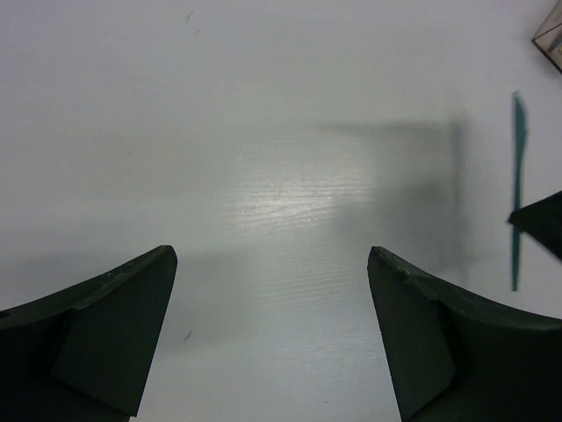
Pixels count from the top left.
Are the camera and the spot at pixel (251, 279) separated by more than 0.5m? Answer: Nope.
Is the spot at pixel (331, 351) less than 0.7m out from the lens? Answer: Yep.
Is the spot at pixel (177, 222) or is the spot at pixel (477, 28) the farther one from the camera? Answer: The spot at pixel (477, 28) is farther.
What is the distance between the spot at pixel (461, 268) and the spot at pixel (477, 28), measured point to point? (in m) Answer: My estimate is 0.265m.
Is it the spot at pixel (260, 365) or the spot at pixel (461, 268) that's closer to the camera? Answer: The spot at pixel (260, 365), I think.
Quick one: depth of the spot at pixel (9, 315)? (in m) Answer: The depth is 0.075m.
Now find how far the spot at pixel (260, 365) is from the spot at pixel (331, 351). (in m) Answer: My estimate is 0.069m.
